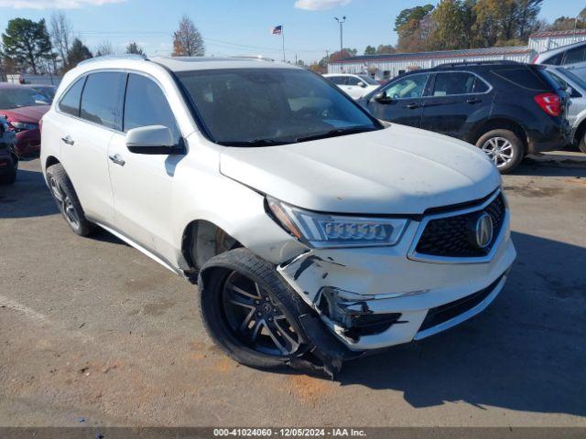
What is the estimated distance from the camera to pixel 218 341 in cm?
306

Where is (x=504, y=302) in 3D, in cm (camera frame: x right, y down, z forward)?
(160, 63, 366)

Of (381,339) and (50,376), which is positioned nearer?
(381,339)

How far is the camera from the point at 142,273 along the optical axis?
442 cm

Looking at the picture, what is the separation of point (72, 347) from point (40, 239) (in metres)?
2.61

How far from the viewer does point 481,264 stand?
2693 millimetres

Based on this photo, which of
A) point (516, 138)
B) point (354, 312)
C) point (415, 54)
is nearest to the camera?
point (354, 312)

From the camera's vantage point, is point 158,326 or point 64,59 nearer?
point 158,326

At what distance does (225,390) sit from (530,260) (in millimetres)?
3065

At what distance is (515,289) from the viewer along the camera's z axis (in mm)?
3854

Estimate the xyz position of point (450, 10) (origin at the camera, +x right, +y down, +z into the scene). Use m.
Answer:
(24.36, -32.46, 75.12)

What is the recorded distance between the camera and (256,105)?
360cm

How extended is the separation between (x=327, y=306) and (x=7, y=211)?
585 cm

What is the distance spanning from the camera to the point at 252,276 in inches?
103

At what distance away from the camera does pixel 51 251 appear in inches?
199

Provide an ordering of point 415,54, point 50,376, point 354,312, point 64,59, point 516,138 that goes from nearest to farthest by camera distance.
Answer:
point 354,312, point 50,376, point 516,138, point 415,54, point 64,59

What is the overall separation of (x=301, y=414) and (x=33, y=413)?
58.8 inches

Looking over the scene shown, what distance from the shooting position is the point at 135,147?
10.2 ft

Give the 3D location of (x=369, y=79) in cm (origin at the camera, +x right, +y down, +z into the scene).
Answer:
(351, -645, 2222)

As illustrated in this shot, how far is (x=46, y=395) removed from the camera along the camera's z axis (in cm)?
284

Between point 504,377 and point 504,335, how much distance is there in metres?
0.46

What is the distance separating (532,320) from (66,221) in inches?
198
